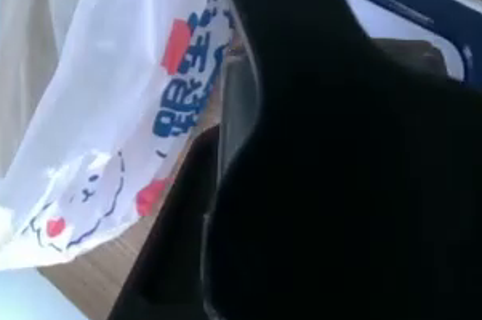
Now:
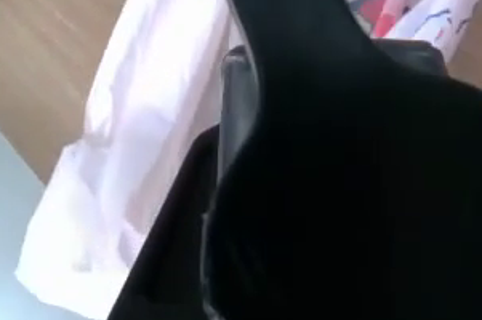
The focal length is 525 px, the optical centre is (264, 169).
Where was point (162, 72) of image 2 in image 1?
out of view
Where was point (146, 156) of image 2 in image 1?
out of view
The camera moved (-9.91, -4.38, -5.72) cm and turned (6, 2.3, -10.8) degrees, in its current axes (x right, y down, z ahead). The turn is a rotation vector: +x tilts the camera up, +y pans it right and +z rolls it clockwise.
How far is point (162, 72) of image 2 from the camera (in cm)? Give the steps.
In image 1: out of view, so can't triangulate
Estimated depth ≈ 37.2 cm
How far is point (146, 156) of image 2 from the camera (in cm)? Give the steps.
In image 1: out of view, so can't triangulate
Estimated depth ≈ 38.7 cm
